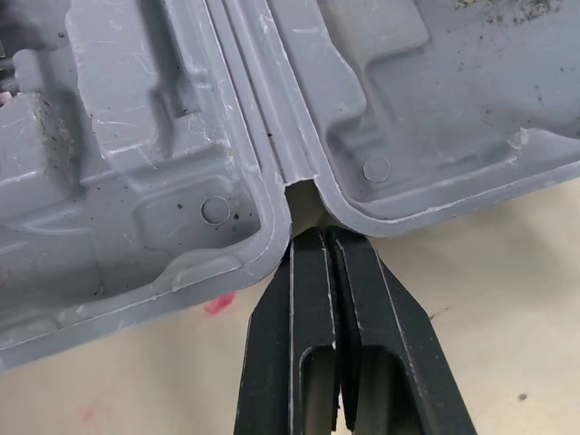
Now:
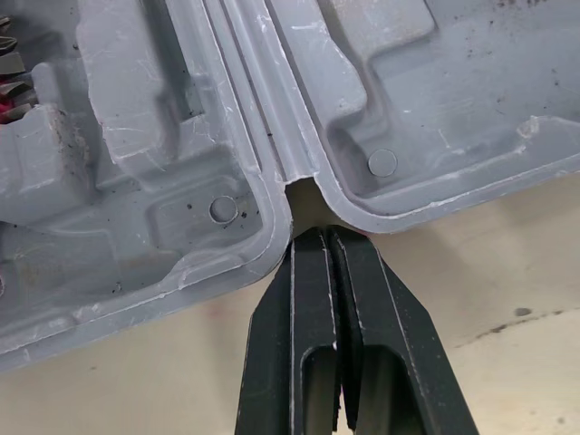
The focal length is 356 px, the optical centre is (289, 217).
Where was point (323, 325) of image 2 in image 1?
on the gripper
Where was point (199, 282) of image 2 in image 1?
moved
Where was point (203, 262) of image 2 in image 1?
moved
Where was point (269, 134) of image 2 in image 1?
moved
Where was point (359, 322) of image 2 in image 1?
on the gripper
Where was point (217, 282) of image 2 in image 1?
moved
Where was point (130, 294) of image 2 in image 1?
moved
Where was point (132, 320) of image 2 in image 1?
moved
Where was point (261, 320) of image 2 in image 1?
on the gripper
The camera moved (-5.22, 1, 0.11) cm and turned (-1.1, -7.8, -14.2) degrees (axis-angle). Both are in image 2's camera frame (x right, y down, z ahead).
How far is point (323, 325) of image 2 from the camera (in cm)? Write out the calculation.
Same point in image 1: it moves with the camera, so can't triangulate
Depth by eye: about 6.1 cm
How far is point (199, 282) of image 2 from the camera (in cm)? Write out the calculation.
Same point in image 1: it moved, so can't triangulate
Depth by eye: about 8.1 cm
